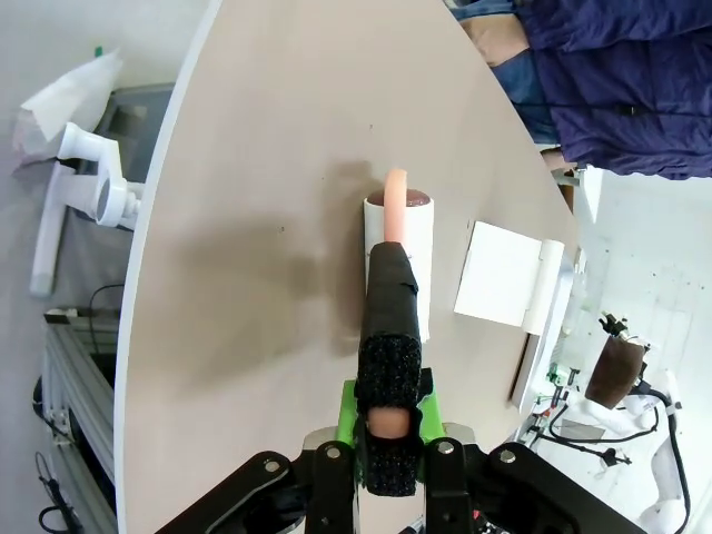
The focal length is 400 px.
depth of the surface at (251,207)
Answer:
20.0 centimetres
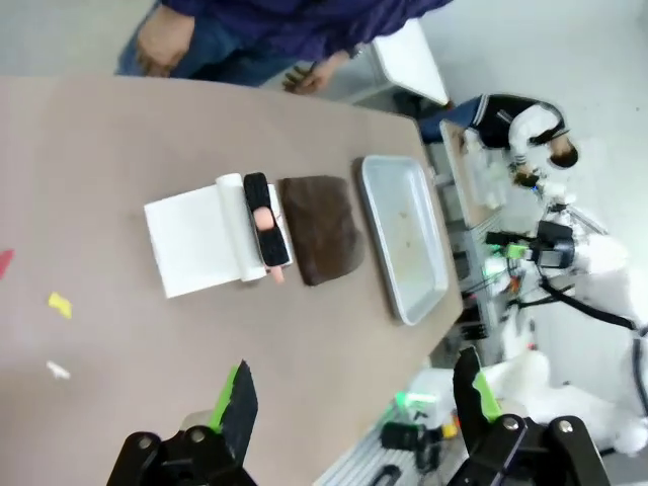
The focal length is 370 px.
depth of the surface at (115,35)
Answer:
114.4 centimetres
